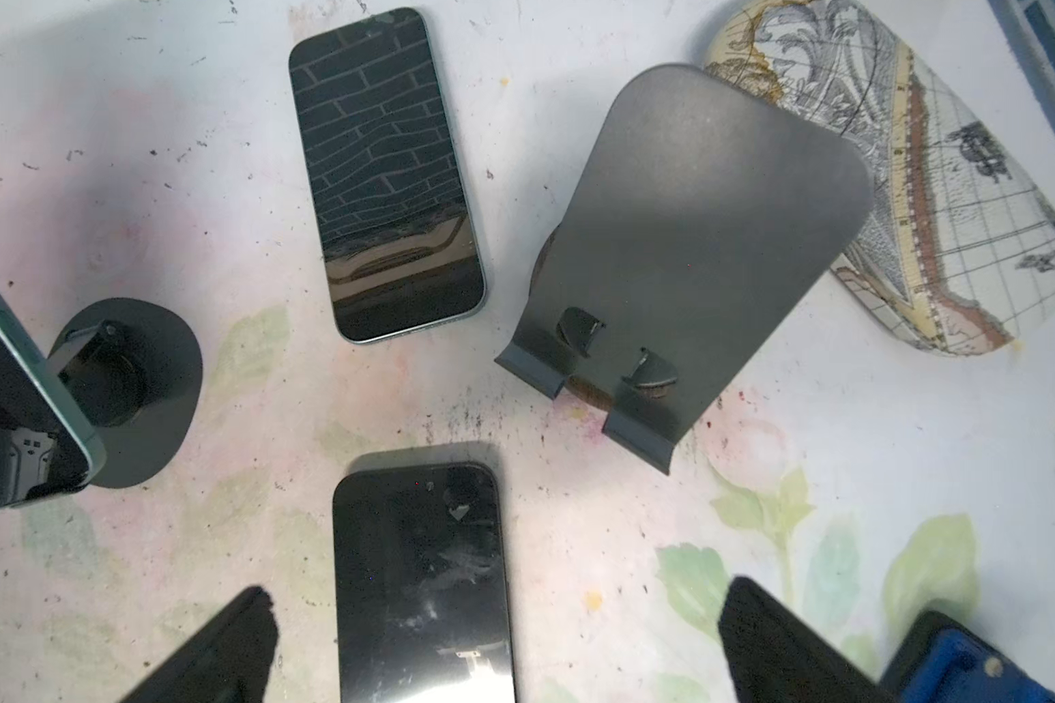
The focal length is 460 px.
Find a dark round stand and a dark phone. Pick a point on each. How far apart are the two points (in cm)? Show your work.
Dark round stand: at (127, 350), depth ≈ 22.1 cm
Dark phone: at (405, 276), depth ≈ 21.3 cm
Gap in the image plane ≈ 13.9 cm
Depth gap = 22.1 - 21.3 = 0.8 cm
Distance = sqrt(gap in the image plane^2 + depth gap^2) = sqrt(13.9^2 + 0.8^2) = 13.9 cm
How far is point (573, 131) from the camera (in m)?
0.223
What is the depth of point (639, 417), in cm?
16.3
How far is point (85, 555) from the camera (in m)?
0.212
